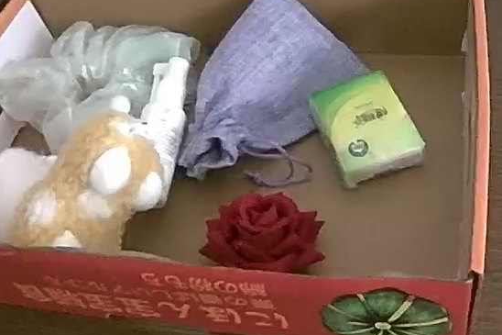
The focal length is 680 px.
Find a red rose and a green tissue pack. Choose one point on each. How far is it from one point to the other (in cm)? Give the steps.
Red rose: pixel (262, 233), depth ≈ 34.3 cm
Green tissue pack: pixel (363, 127), depth ≈ 39.2 cm
Gap across the image ≈ 8.4 cm
Depth gap = 39.2 − 34.3 = 4.9 cm
Straight-line distance = √(gap across the image² + depth gap²) = √(8.4² + 4.9²) = 9.7 cm
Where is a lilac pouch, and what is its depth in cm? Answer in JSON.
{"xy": [257, 79], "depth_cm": 40.8}
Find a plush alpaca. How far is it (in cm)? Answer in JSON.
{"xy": [75, 190], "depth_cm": 34.9}
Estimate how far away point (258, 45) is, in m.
0.413
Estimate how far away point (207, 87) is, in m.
0.409
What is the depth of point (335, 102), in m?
0.407
